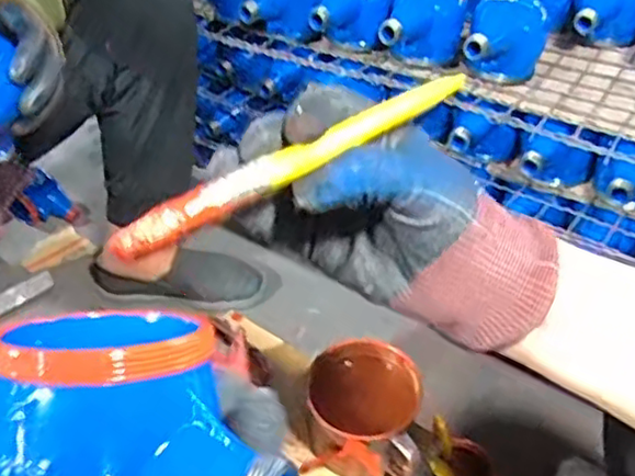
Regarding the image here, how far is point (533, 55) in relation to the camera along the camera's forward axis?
77.7cm

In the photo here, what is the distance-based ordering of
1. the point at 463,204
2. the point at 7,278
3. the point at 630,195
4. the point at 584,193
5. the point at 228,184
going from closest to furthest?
the point at 228,184 → the point at 463,204 → the point at 630,195 → the point at 584,193 → the point at 7,278

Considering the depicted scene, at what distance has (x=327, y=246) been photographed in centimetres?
34.9

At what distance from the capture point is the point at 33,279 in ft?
3.636

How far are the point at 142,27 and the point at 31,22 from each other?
0.239 metres

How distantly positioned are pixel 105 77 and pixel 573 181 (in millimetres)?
567

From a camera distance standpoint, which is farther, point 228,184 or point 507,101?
point 507,101

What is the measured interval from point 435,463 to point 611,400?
1.073 ft

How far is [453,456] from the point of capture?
28.56 inches

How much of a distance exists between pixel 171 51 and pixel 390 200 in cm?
68.4

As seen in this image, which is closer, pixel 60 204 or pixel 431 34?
pixel 431 34

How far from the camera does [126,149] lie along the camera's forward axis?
94.8 centimetres

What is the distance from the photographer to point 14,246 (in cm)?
121.0

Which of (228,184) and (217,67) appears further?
(217,67)

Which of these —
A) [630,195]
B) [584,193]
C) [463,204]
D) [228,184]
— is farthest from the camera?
[584,193]

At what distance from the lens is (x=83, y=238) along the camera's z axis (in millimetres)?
1226

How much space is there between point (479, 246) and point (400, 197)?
0.153 feet

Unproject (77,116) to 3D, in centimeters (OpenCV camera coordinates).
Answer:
(-30.3, -15.3, 87.0)

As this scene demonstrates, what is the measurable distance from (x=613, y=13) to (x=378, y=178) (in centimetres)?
69.8

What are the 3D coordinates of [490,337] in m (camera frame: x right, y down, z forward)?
(0.083, 0.047, 0.336)

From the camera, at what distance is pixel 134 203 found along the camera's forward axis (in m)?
0.997

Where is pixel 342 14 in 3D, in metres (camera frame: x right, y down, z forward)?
(0.031, -0.275, 0.859)

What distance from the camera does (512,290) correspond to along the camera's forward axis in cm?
32.6
